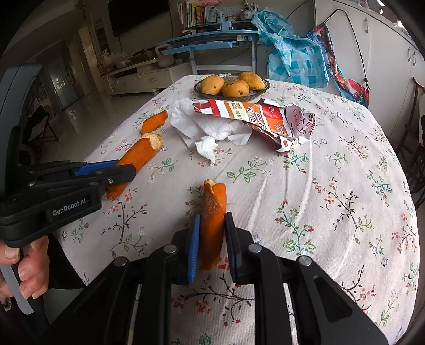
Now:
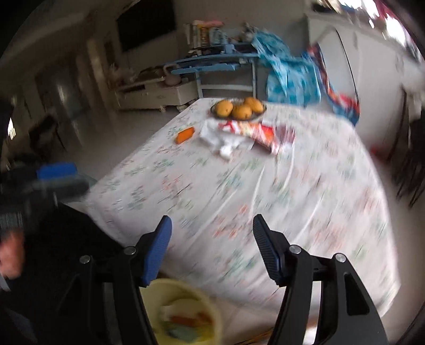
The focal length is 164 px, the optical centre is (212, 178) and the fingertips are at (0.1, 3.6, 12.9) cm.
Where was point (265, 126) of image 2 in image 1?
[268, 109]
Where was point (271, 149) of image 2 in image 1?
[278, 144]
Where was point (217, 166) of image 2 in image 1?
[191, 173]
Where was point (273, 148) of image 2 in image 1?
[282, 142]
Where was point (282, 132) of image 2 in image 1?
[294, 118]
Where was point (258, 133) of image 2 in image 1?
[257, 118]
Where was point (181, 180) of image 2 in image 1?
[133, 198]
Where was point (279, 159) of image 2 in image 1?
[291, 160]
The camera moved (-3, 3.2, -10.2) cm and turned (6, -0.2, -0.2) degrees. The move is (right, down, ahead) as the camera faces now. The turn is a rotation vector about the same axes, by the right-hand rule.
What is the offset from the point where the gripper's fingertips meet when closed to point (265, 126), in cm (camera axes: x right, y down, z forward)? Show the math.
Match in image 1: (268, 109)
Lens distortion: too large to triangulate
Depth by eye: about 29.4 cm
Right of the camera: about 10.2 cm
Down from the camera: about -10.0 cm
From the fingertips = (right, down, depth) - fingertips = (10.2, -10.0, 29.4) - (0.1, 3.6, 12.9) = (10.1, -13.6, 16.5) cm
Between the fingers? no
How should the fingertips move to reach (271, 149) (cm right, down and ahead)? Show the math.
Match in image 1: (278, 144)
Lens distortion: small
Without the rotation = (278, 144) rotated by (-6, 0.2, 0.2) degrees = (278, 162)
Parallax in y = 162 - 149 = 13 px
Pixels from centre = 162 - 178 = -16 px
Depth = (focal length * move down - pixels from centre * move ahead) / parallax = (164 * 3.2 - (-16) * (-10.2)) / 13 = (524.8 - 163.2) / 13 = 361.6 / 13 = 27.8 cm
Right of the camera: about 10.6 cm
Down from the camera: about -5.1 cm
From the fingertips = (right, down, depth) - fingertips = (10.6, -5.1, 27.8) - (0.1, 3.6, 12.9) = (10.5, -8.7, 14.9) cm
Between the fingers? no
